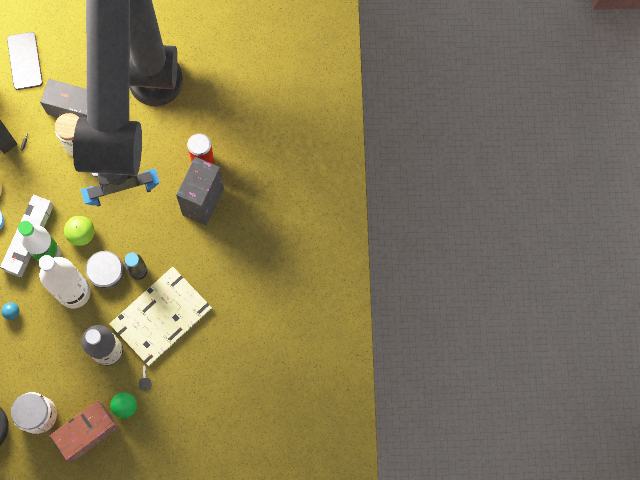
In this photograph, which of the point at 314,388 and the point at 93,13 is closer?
the point at 93,13

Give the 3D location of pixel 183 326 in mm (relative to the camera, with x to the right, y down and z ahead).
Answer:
(-309, 196, 2435)

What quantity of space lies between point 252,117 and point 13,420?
886 mm

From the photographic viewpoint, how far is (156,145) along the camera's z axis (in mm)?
2552

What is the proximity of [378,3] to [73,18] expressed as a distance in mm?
1293

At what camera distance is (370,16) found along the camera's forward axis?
359.6 centimetres

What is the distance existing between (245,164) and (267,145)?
7.1 centimetres

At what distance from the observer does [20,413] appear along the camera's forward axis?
7.522 feet

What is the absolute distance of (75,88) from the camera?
8.181 feet

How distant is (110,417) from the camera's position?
2341 millimetres

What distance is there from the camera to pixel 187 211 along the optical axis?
2.451 metres

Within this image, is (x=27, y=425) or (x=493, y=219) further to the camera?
(x=493, y=219)

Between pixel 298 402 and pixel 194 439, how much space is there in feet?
0.803

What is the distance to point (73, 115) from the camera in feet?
7.963

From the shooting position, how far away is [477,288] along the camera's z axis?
3.380 metres

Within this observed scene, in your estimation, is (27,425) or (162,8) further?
(162,8)

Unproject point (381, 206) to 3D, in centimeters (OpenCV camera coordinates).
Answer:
(19.7, -10.7, 343.5)

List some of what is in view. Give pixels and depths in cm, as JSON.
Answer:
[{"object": "bottle", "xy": [102, 345], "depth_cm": 226.2}, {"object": "ball", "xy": [10, 311], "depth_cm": 240.2}]
